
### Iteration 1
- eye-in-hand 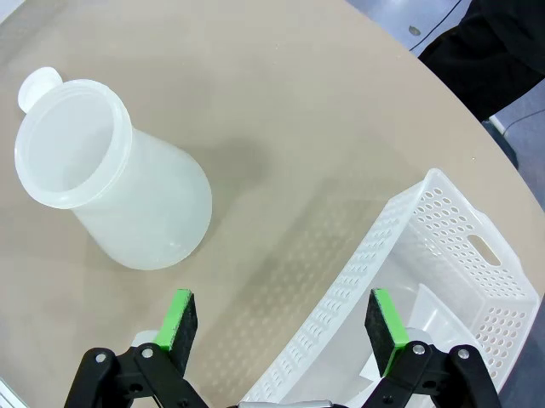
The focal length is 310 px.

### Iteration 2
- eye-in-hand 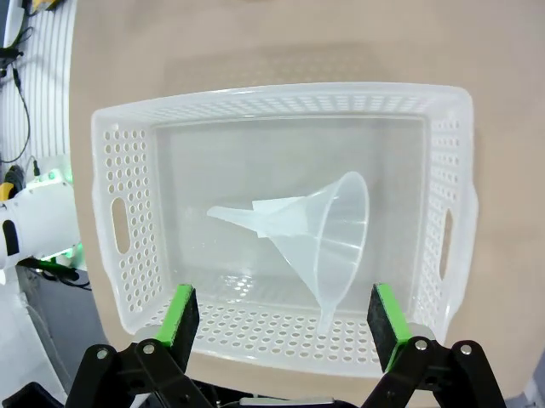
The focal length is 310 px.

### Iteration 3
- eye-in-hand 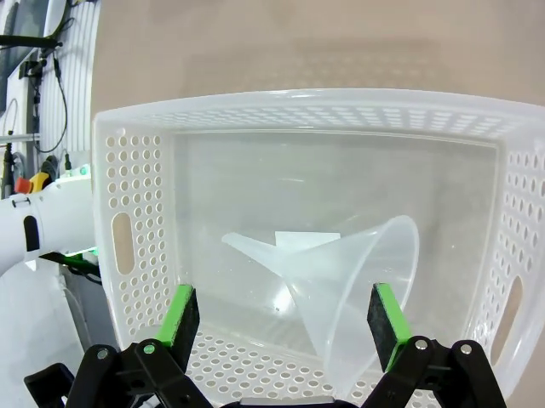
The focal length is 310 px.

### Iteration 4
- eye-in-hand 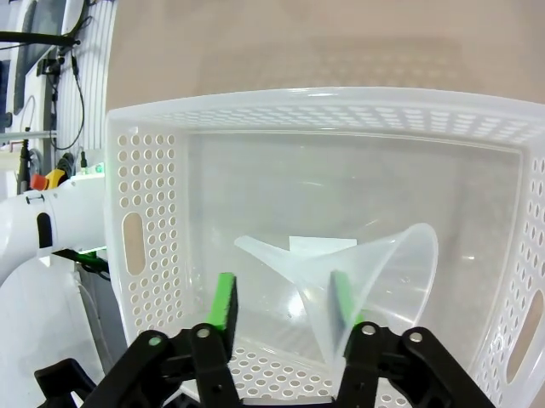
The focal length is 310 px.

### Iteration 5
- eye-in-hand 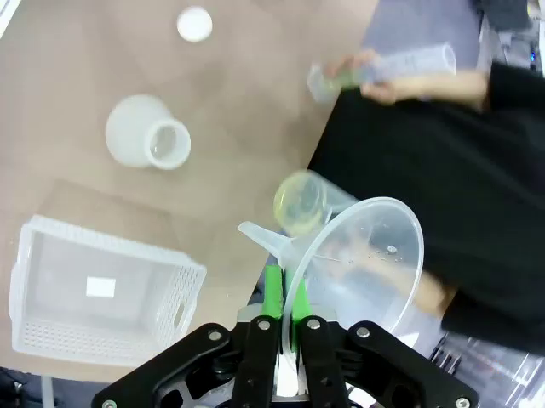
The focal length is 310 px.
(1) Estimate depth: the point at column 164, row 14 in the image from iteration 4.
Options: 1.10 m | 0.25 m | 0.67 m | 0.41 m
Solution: 0.25 m
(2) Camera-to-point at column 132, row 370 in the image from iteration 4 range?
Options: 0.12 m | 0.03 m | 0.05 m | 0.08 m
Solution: 0.08 m
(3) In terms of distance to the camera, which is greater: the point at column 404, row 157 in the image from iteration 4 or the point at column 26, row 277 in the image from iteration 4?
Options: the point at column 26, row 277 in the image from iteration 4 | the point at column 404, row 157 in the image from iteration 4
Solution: the point at column 26, row 277 in the image from iteration 4
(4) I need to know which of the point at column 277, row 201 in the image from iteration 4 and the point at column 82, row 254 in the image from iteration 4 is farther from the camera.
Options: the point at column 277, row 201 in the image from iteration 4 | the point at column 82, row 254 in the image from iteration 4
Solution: the point at column 82, row 254 in the image from iteration 4
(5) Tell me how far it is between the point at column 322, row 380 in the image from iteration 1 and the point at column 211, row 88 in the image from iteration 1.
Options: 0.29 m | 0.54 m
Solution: 0.29 m
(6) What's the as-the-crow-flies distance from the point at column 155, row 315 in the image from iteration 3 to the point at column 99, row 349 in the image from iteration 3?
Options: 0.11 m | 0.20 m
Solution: 0.20 m
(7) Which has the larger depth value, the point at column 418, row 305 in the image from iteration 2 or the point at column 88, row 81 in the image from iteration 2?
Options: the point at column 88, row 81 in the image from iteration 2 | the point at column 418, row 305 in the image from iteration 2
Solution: the point at column 88, row 81 in the image from iteration 2
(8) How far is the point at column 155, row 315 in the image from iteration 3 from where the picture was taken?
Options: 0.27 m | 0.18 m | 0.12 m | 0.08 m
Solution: 0.27 m
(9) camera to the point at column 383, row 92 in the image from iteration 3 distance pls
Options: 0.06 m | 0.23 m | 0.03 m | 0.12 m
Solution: 0.12 m
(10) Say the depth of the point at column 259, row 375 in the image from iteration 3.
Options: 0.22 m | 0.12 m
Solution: 0.22 m
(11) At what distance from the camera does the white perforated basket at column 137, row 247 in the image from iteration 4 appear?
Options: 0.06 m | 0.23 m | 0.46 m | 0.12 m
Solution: 0.23 m
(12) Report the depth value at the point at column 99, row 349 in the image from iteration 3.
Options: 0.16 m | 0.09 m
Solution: 0.09 m
